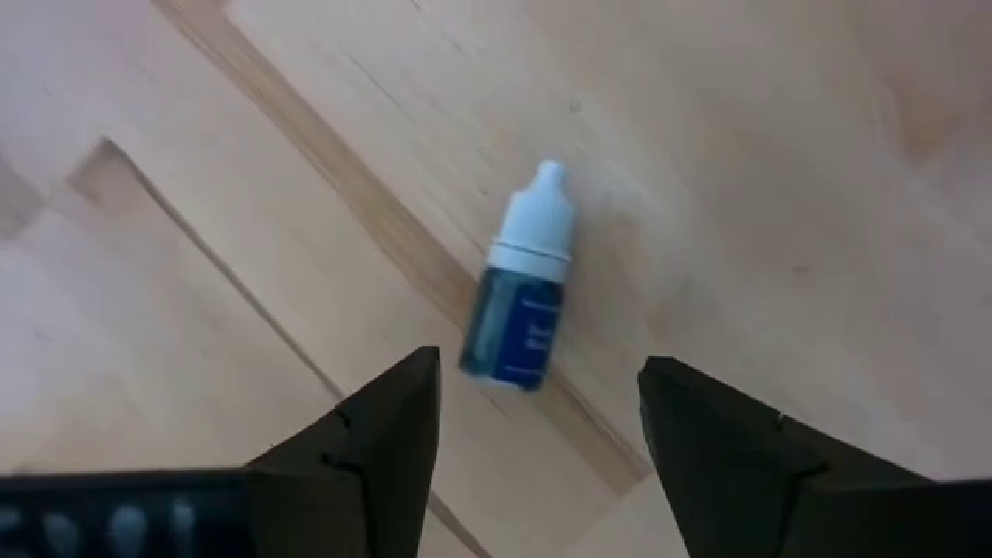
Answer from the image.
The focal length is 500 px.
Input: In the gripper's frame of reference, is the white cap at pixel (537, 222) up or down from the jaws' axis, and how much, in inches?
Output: up by 1.3 in
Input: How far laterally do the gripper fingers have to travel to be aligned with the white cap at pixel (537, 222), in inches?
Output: left by 0.1 in
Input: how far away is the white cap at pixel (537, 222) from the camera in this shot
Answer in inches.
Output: 4.1 in
